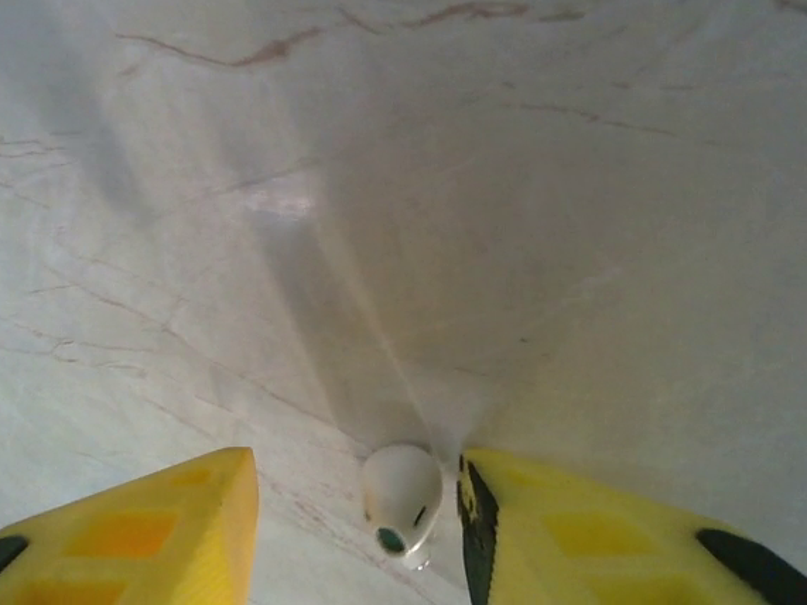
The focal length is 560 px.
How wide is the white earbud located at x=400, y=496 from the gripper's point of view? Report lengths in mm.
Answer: around 13 millimetres
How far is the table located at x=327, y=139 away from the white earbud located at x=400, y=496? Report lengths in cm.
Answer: around 6 centimetres
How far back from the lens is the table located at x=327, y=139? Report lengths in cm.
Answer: around 7 centimetres
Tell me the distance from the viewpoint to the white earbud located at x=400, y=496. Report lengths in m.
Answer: around 0.09 metres
